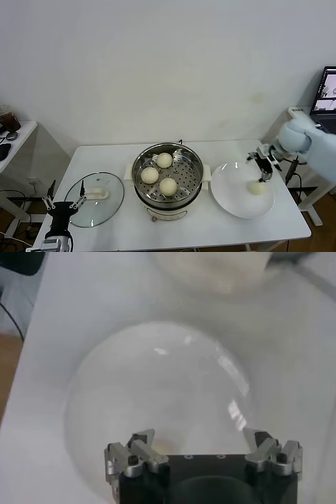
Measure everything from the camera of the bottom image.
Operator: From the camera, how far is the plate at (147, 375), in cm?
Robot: 38.5 cm
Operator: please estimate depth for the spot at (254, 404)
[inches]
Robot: 16.3 in
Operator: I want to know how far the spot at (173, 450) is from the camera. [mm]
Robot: 394 mm
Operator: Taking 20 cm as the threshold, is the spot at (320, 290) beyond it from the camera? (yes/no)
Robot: Yes
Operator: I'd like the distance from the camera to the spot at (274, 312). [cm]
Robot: 42.0 cm
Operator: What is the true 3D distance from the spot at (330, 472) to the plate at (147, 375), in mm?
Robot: 425 mm
